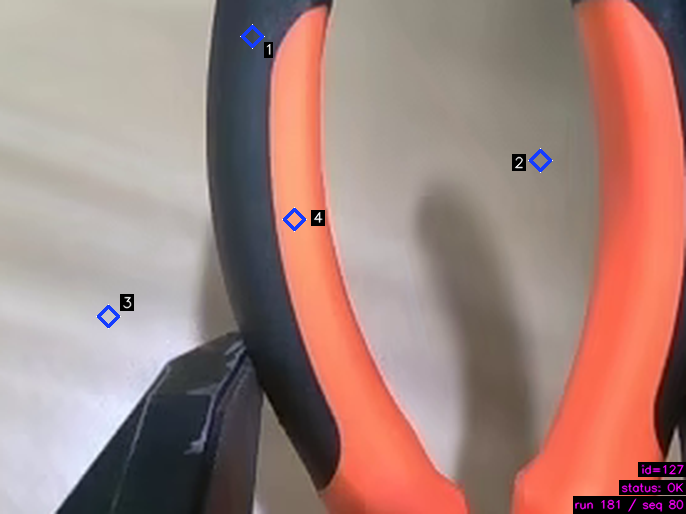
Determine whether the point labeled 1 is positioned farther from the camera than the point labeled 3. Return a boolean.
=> False
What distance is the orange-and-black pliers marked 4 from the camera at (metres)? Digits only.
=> 0.111
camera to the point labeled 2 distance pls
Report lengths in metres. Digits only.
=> 0.185
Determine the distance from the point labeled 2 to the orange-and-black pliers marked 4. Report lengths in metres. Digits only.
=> 0.087
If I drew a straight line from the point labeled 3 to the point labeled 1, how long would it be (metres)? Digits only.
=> 0.073
